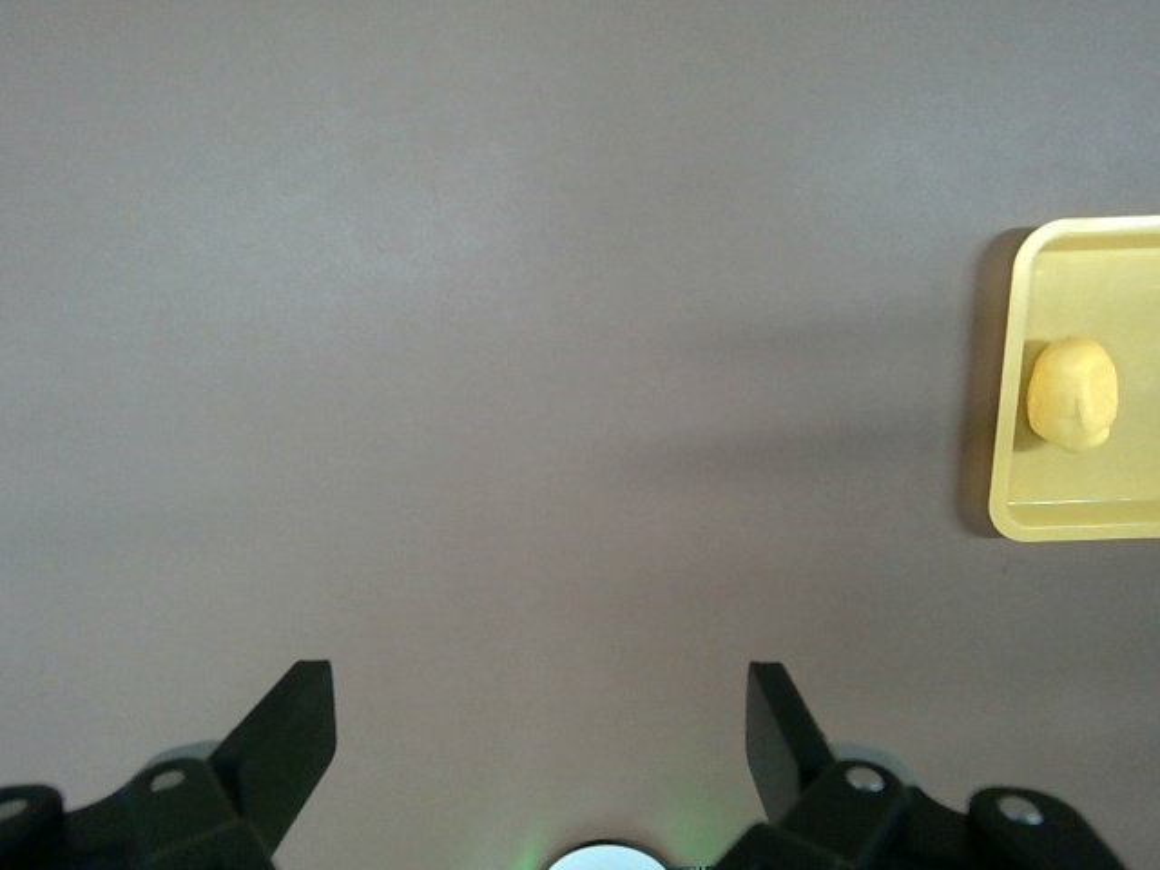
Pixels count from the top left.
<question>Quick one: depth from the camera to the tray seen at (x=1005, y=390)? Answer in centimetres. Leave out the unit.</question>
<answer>56.3</answer>
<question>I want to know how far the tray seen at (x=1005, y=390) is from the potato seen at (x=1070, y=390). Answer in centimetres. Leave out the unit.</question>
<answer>4.4</answer>
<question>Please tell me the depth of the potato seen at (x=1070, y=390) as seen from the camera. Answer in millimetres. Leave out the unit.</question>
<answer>540</answer>
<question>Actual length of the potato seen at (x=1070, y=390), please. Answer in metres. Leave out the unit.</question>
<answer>0.089</answer>
